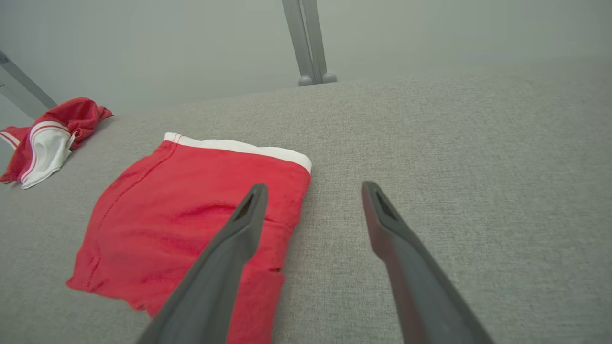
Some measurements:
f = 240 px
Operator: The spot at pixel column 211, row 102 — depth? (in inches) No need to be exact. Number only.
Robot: 16
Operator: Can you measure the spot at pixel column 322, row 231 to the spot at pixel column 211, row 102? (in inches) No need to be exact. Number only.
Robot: 13
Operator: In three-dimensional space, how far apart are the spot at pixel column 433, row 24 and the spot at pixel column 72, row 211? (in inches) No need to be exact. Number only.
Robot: 29
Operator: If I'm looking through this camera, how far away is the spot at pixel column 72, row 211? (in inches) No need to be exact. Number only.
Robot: 11
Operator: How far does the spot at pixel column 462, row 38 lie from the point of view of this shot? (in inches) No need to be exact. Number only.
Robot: 21
